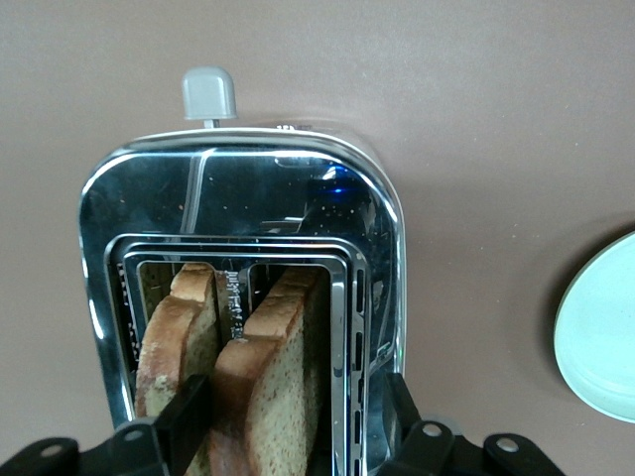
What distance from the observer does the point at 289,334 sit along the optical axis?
159 mm

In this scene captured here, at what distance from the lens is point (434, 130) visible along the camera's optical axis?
31.5cm

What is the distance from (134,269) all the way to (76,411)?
0.383 meters

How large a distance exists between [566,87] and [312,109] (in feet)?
0.654

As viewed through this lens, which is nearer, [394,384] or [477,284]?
[394,384]

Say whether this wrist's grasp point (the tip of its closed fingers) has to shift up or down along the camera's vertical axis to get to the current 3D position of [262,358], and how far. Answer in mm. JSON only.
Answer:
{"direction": "up", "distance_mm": 18}

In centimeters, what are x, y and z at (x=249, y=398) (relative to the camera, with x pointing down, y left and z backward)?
(5.6, 2.6, -13.8)

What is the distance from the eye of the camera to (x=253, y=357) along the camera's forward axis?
14.5 centimetres

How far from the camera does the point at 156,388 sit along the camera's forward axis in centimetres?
14.0

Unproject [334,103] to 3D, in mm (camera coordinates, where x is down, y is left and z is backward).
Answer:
(-114, -12, -316)

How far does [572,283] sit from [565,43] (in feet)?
0.628

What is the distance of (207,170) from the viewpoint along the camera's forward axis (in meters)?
0.155

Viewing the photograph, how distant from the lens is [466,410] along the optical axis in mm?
393

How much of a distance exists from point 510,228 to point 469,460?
27.1 centimetres

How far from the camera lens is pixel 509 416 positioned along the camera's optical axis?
391 mm

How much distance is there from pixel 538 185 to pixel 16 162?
0.470 m

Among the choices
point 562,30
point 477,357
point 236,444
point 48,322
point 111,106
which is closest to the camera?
point 236,444

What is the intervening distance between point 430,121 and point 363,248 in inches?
7.77

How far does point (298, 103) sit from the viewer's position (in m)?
0.319

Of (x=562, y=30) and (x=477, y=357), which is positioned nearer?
(x=562, y=30)

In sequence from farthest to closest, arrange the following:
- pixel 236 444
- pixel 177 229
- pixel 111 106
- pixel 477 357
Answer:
1. pixel 477 357
2. pixel 111 106
3. pixel 177 229
4. pixel 236 444

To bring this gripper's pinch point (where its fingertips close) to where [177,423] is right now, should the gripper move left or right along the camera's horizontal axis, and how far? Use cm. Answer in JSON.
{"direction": "left", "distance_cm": 3.5}

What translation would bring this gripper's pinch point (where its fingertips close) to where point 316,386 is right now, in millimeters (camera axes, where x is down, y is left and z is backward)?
(11, -8, -30)

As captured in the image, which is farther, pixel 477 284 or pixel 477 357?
pixel 477 357

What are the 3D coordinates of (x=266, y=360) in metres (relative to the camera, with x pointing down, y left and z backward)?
(0.045, 0.020, -0.145)

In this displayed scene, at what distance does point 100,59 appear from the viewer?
323mm

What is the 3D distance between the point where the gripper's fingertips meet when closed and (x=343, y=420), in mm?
42
